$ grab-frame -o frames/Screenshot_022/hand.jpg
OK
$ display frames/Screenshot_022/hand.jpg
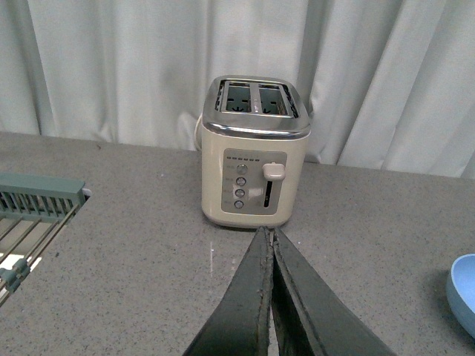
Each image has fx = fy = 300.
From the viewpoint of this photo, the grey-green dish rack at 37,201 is 0.571 m away.
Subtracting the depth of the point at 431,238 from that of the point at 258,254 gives -0.419 m.
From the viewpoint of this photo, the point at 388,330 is 0.359 m away.
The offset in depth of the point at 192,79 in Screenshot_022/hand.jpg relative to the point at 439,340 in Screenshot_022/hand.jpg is 0.271 m.
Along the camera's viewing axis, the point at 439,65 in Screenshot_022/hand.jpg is 0.544 m out.
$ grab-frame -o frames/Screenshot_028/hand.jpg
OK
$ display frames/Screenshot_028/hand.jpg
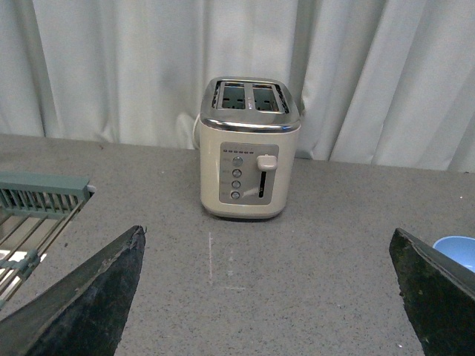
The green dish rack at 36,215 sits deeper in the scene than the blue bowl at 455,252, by 0.158 m.
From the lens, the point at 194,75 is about 0.656 m away.
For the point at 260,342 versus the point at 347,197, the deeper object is the point at 347,197.
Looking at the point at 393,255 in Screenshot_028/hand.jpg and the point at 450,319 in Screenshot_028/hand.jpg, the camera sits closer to the point at 450,319 in Screenshot_028/hand.jpg.
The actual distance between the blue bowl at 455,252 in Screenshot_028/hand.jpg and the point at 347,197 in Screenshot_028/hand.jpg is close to 0.204 m.
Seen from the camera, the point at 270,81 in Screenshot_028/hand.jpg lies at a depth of 0.572 m.
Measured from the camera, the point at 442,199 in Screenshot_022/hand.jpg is 0.602 m away.
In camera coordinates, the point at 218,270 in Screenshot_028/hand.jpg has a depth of 0.422 m.
